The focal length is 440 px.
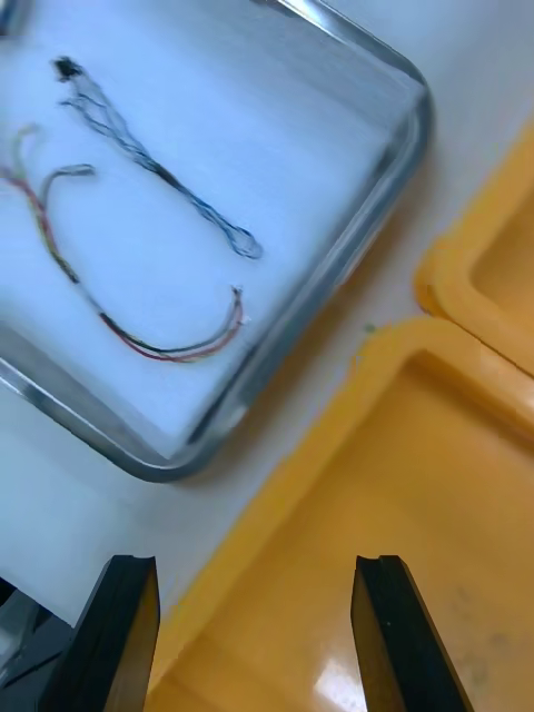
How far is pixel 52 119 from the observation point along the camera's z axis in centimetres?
25.6

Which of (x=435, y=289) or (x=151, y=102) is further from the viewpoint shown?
(x=151, y=102)

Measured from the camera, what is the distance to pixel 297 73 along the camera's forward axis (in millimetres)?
238

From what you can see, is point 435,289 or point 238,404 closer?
point 435,289

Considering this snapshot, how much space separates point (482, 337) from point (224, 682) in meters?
0.275

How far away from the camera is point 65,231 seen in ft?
0.865

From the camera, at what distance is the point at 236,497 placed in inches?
10.94

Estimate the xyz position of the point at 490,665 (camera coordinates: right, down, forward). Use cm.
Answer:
(14.3, 19.1, 26.7)

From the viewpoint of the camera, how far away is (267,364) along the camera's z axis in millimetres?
231

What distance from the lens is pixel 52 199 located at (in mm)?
262

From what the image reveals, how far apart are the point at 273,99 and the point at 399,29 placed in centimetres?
7.7

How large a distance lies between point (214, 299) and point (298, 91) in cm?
12.3

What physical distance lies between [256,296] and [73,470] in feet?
0.549

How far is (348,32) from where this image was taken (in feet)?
0.681

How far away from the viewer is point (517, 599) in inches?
10.25

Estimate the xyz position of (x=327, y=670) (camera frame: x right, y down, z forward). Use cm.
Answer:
(4.5, 20.3, 28.0)

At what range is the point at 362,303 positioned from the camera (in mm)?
254

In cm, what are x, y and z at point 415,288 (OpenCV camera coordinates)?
(9.0, -3.8, 25.0)

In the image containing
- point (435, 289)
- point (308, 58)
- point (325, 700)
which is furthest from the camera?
point (325, 700)

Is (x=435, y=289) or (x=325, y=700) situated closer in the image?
(x=435, y=289)

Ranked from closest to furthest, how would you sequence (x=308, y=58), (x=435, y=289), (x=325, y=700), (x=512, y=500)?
(x=435, y=289) < (x=308, y=58) < (x=512, y=500) < (x=325, y=700)

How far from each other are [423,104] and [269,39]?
9.4cm

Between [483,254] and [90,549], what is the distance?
293mm
